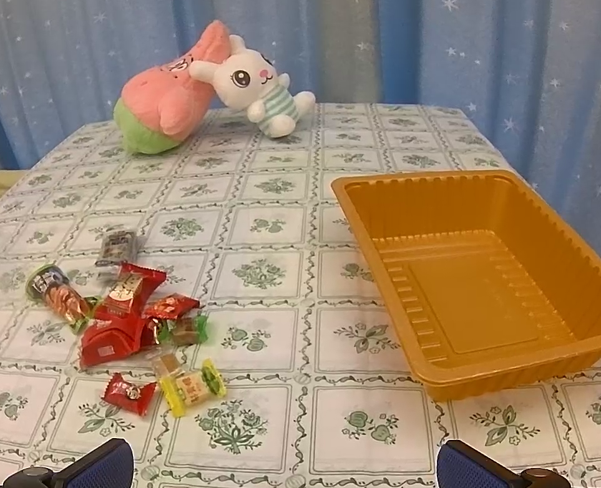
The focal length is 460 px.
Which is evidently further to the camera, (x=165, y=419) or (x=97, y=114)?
(x=97, y=114)

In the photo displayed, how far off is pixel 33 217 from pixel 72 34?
708mm

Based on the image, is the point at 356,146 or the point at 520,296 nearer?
the point at 520,296

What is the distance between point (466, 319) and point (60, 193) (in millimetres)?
575

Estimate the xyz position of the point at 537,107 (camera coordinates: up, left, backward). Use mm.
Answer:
(306, -490, -868)

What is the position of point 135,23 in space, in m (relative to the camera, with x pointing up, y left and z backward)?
(0.538, 0.374, -0.974)

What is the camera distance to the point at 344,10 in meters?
0.80

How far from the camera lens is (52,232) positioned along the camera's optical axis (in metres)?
0.55

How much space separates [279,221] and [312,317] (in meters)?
0.16

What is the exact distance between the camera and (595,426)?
28.3 cm

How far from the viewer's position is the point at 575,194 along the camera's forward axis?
905 millimetres

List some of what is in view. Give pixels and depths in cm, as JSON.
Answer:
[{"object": "tablecloth", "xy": [262, 462], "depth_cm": 28.1}]

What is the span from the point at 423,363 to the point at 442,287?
0.17 metres

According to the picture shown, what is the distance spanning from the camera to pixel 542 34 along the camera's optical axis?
0.78 m

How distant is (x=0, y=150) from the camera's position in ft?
4.31

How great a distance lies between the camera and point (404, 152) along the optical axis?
67.3 cm

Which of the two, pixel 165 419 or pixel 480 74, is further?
pixel 480 74

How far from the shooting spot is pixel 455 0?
2.572ft
